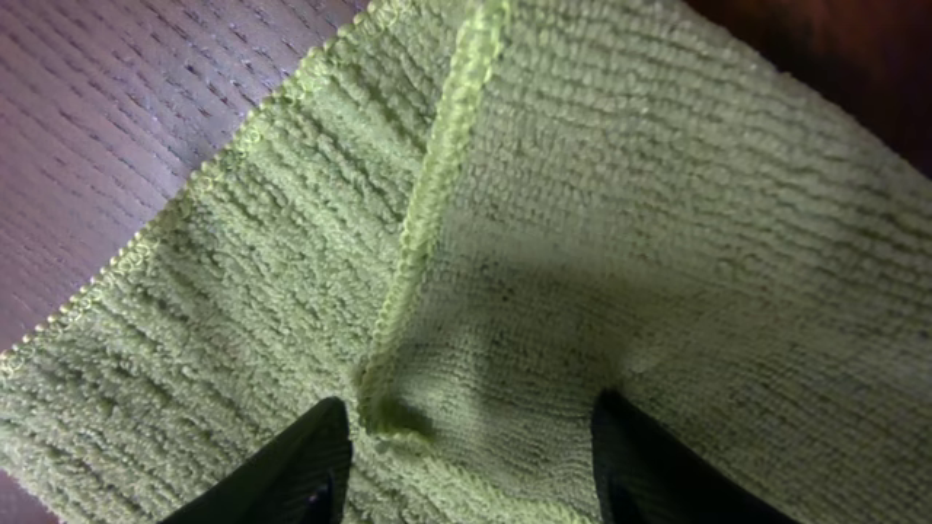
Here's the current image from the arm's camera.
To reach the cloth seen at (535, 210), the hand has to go right.
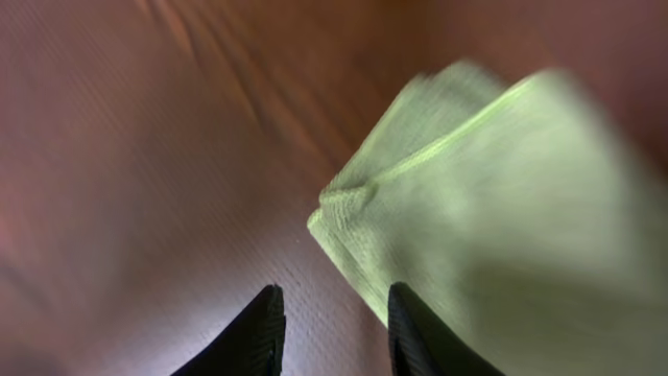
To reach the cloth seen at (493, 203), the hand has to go right.
